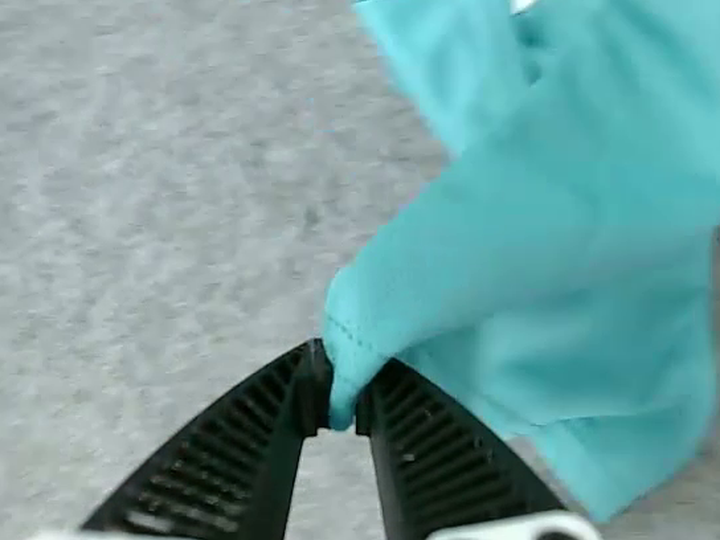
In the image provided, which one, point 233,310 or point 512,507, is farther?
point 233,310

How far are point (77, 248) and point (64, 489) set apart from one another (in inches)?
5.16

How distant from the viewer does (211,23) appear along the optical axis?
32.1cm

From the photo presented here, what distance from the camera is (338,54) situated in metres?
0.310

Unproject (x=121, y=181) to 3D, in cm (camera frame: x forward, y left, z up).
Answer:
(33.0, 13.1, 4.8)

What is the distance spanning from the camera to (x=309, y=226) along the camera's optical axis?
1.027ft

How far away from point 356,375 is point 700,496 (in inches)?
9.46

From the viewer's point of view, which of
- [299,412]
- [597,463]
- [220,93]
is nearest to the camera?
[299,412]

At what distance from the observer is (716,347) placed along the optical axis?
0.283m

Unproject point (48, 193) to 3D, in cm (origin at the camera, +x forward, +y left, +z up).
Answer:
(33.4, 17.2, 4.2)

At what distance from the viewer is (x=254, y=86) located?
0.318 meters

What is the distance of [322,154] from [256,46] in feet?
0.222

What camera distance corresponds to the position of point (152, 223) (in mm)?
327

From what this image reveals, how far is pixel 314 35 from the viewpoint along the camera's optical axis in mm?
312

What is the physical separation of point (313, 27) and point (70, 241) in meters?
0.176

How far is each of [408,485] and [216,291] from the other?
0.245m

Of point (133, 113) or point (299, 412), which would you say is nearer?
point (299, 412)

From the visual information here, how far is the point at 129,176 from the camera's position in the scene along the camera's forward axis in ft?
1.081

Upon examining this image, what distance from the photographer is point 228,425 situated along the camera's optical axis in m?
0.103

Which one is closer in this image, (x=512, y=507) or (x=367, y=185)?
(x=512, y=507)

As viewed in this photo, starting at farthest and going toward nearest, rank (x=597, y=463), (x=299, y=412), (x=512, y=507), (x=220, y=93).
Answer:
(x=220, y=93) > (x=597, y=463) > (x=299, y=412) > (x=512, y=507)

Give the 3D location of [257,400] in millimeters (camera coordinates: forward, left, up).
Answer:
(112, 19, -24)

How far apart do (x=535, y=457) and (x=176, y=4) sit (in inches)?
11.53
